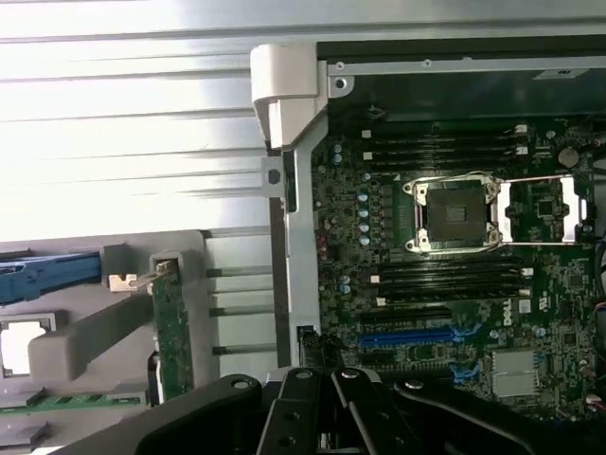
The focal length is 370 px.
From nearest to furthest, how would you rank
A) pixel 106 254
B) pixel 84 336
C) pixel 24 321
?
pixel 84 336, pixel 106 254, pixel 24 321

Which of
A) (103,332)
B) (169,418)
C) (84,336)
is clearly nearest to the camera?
(169,418)

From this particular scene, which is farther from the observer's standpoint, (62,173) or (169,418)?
(62,173)

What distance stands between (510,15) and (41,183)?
495 millimetres

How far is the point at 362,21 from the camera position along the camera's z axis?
0.36 metres

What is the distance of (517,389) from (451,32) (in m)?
0.36

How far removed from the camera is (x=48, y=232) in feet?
1.22

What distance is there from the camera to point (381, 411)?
86 mm

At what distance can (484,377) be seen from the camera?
0.37 meters

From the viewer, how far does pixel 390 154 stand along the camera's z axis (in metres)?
0.36

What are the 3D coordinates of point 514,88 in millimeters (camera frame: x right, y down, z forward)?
(162, -109, 281)

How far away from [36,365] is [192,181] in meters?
0.20

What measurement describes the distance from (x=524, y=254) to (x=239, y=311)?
290 mm

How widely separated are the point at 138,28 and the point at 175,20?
3.7 cm

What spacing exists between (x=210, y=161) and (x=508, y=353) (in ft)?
1.15

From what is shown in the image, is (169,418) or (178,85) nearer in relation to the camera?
(169,418)

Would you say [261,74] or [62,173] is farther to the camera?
[62,173]

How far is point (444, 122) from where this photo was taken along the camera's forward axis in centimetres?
35.8

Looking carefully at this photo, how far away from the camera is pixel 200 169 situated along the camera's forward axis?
1.225 feet

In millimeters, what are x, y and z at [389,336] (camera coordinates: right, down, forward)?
(85, 101, 363)

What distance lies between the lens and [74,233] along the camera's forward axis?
1.217ft

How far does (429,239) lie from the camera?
1.180 ft

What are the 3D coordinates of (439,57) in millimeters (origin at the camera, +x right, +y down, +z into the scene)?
(78, -99, 210)
